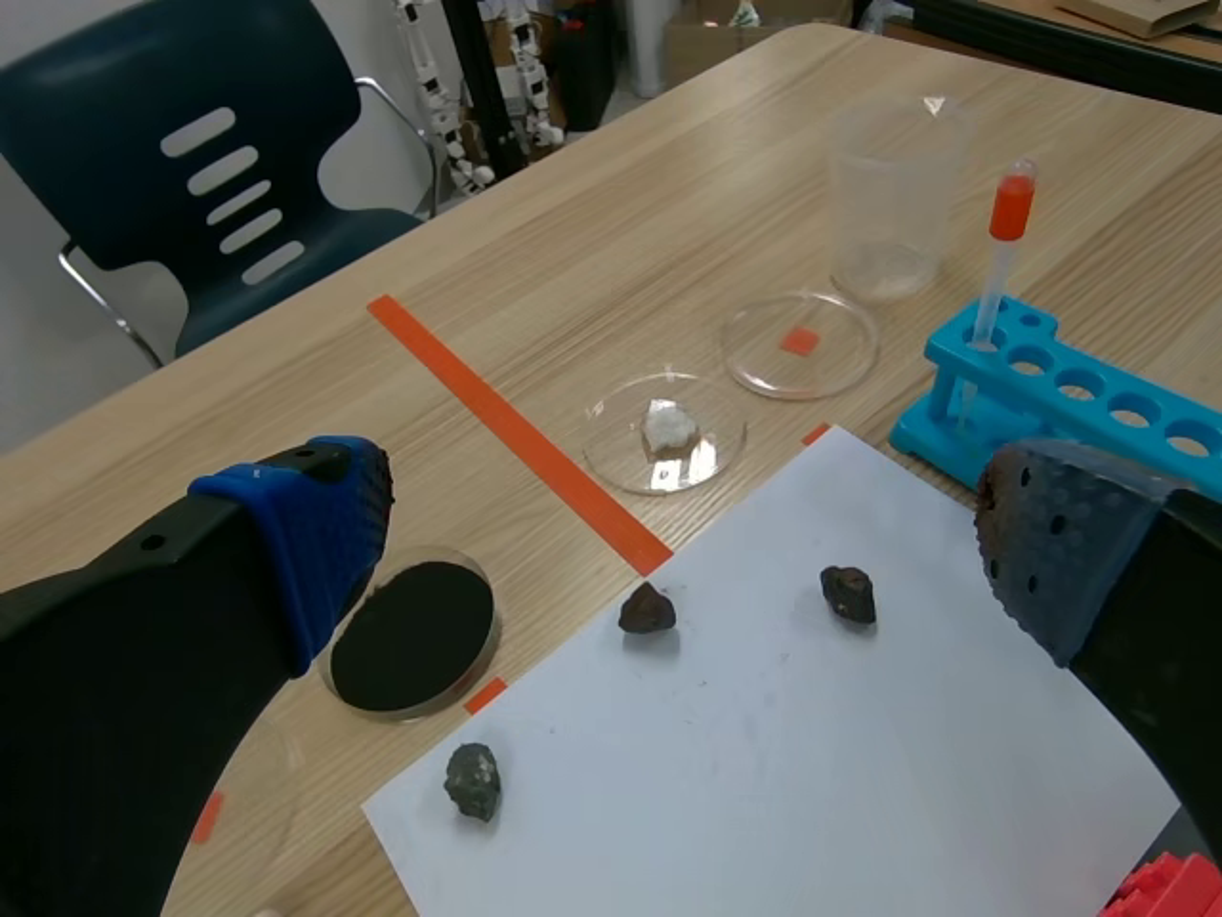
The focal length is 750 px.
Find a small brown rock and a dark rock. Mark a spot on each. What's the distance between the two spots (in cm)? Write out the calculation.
Small brown rock: at (846, 587), depth ≈ 32.1 cm
Dark rock: at (472, 778), depth ≈ 29.3 cm
Difference across the image ≈ 17.0 cm
Depth difference = 32.1 - 29.3 = 2.8 cm
Distance = √(difference across the image² + depth difference²) = √(17.0² + 2.8²) = 17.2 cm
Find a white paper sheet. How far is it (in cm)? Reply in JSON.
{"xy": [760, 759], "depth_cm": 29.9}
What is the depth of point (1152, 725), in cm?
8.2
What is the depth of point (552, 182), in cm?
62.1
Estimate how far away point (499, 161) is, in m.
1.763
